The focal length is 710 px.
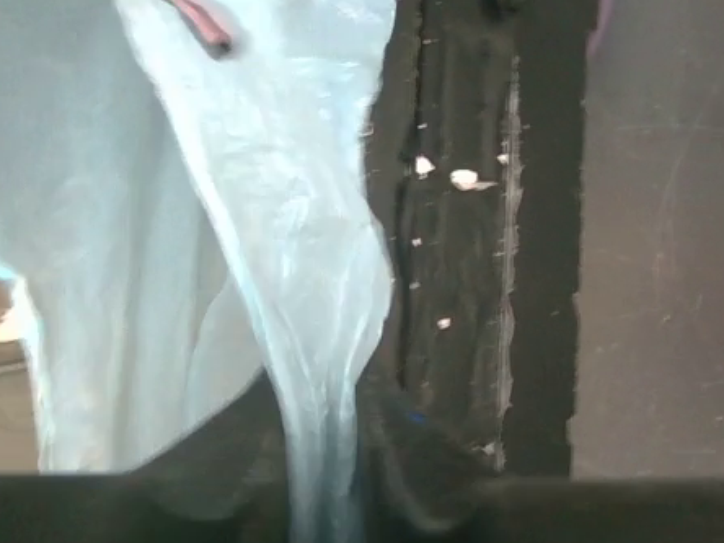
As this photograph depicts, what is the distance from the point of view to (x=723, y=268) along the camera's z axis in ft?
1.677

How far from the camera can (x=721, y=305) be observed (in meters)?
0.509

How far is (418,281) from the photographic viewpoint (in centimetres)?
43.3

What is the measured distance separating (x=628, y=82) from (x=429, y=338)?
230mm

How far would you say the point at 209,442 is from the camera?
0.090 meters

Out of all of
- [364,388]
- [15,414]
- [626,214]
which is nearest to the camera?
[364,388]

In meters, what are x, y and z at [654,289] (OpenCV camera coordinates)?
(0.201, 0.012, 0.489)

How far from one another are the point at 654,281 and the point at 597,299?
0.162 feet

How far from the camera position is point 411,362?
42.9cm

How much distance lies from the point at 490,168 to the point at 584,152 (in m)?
0.073

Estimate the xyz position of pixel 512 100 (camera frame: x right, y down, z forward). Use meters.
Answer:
(0.097, -0.110, 0.459)

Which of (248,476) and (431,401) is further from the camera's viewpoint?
(431,401)

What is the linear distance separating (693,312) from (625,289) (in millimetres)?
60

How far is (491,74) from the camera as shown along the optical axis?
456 millimetres

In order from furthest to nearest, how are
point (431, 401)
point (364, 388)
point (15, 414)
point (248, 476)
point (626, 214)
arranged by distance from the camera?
point (626, 214) → point (431, 401) → point (15, 414) → point (364, 388) → point (248, 476)

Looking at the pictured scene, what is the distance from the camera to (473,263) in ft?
1.459

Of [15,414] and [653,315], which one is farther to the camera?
[653,315]

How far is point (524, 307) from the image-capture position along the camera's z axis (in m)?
0.453

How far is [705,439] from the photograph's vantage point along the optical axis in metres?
0.498

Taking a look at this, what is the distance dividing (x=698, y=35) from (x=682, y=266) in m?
0.170

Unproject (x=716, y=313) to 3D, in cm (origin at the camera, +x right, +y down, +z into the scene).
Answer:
(25.2, 3.0, 50.7)

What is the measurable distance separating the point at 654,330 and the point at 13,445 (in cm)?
40.0
